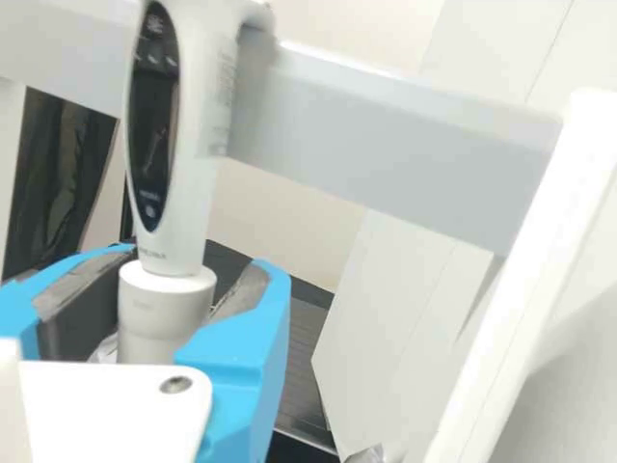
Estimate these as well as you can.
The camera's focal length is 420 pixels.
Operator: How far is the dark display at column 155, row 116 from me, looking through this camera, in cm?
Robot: 12.7 cm
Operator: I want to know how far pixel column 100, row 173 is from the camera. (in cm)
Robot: 110.5 cm
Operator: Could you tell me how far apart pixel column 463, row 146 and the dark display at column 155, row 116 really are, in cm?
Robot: 10.3 cm
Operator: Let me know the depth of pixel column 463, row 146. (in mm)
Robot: 149 mm
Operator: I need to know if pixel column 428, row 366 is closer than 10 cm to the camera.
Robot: no
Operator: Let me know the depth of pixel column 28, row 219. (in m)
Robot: 1.143 m
